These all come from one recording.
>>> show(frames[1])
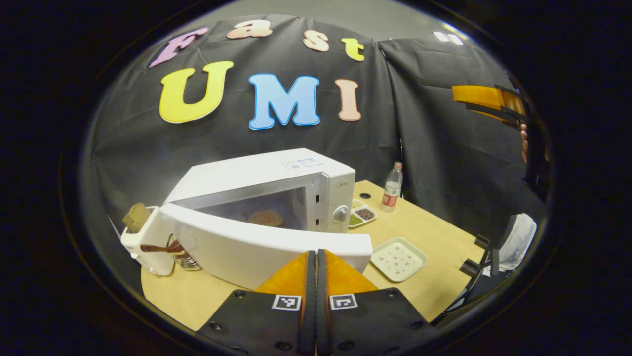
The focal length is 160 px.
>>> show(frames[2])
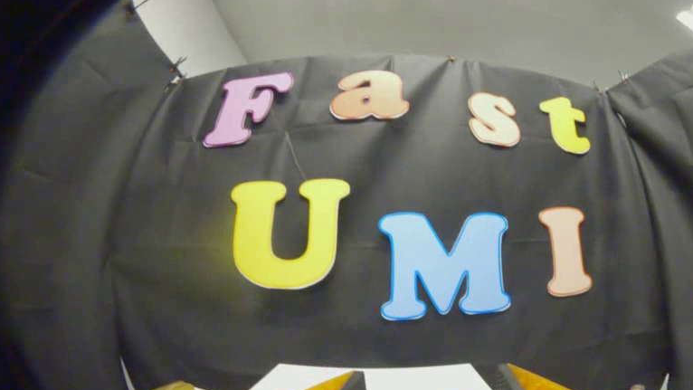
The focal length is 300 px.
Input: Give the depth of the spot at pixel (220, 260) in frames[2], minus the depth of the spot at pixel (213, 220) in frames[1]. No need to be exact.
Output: 56 centimeters
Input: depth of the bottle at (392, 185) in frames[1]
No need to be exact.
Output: approx. 55 centimeters
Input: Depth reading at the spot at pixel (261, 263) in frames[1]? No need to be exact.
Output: approx. 17 centimeters
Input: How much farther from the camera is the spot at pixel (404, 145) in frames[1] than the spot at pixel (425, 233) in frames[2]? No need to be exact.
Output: 13 centimeters
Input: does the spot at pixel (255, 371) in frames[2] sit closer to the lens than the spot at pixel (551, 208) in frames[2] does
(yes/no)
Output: yes
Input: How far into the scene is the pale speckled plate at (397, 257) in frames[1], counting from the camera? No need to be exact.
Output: approx. 38 centimeters
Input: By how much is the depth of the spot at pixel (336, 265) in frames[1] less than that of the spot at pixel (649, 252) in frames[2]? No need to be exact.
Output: 43 centimeters
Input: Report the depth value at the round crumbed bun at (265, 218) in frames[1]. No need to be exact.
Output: approx. 46 centimeters
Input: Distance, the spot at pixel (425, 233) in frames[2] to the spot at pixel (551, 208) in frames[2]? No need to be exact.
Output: approx. 42 centimeters
